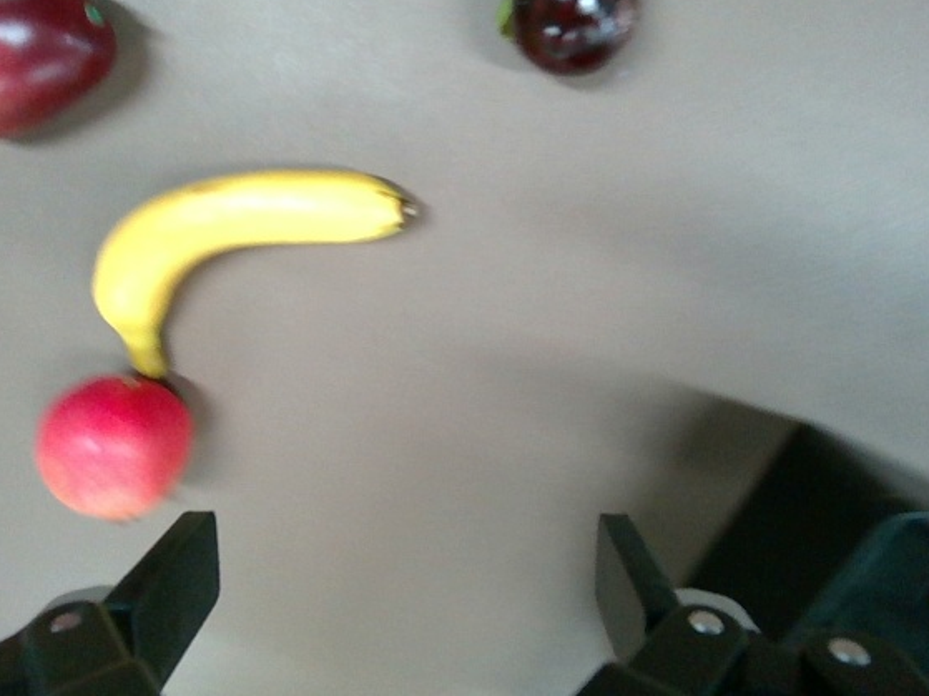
hand-cam up/down offset from the gripper's centerline to the banana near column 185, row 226	up 8.7 cm
Aim at the red fruit near column 7, row 47 image vertical direction	up
approach-axis distance from fingertips to the banana	17.2 cm
the red fruit near column 7, row 47 offset left or right of the jaws	left 19.4 cm
the red fruit near column 7, row 47 depth along approach from the fingertips	14.7 cm
required lateral move for the banana	left
